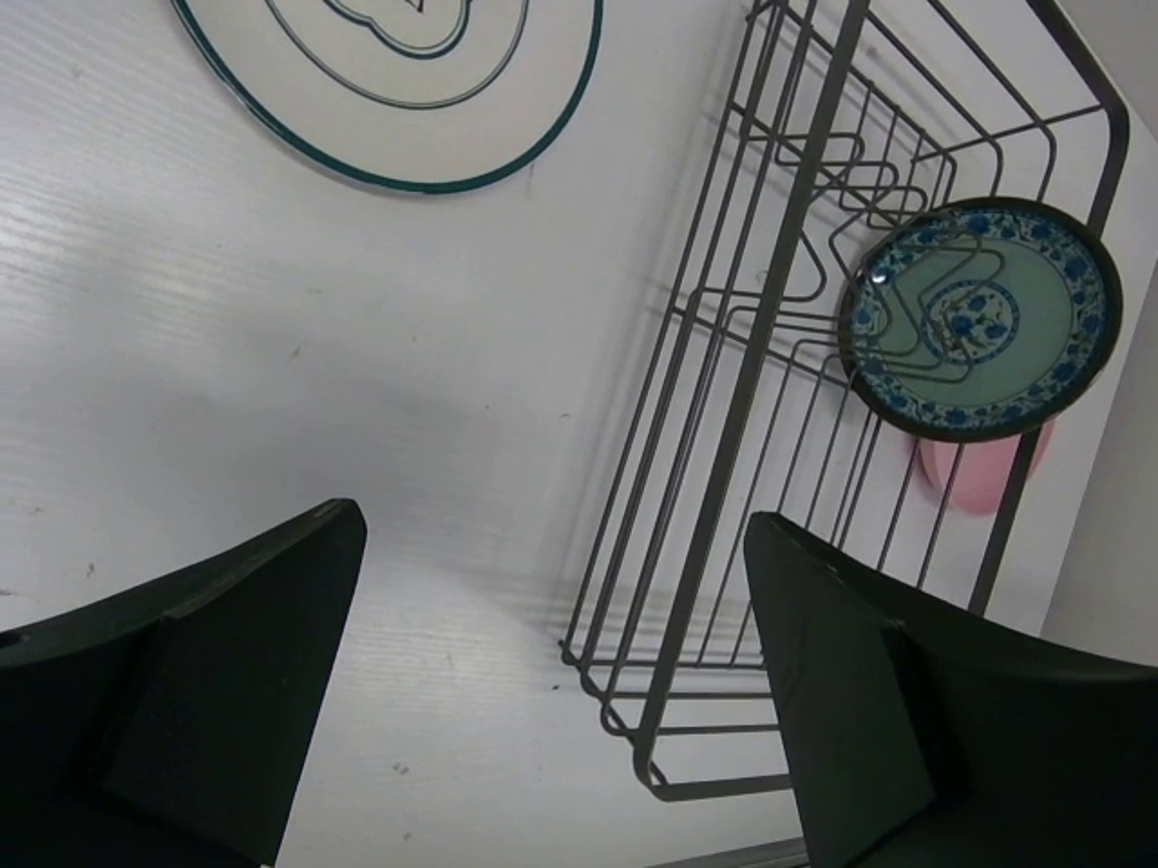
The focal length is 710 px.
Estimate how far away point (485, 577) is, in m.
0.358
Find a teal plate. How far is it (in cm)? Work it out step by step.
Pixel: (983, 315)
Opposite edges: (980, 199), (980, 440)
Span in the image = 440 - 199 = 241 px
Physical span ≈ 14.6 cm
Distance from the camera = focal length * physical span / span in the image = 710 * 14.6 / 241 = 43.0 cm
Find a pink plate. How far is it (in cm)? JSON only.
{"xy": [987, 462], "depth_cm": 60.4}
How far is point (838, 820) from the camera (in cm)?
9.6
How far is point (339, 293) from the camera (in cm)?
29.2
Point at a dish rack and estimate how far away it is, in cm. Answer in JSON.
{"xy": [874, 113], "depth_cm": 45.2}
